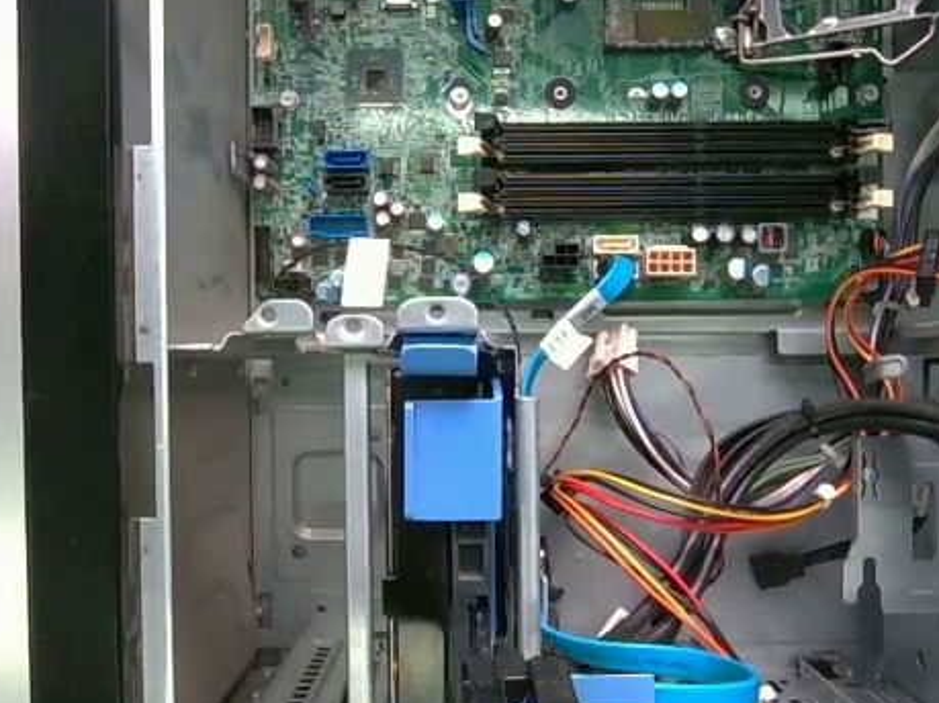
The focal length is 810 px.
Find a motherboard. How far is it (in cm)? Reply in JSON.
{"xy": [502, 84], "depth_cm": 31.2}
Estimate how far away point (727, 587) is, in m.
0.329
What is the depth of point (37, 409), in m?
0.159
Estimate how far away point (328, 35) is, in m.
0.312
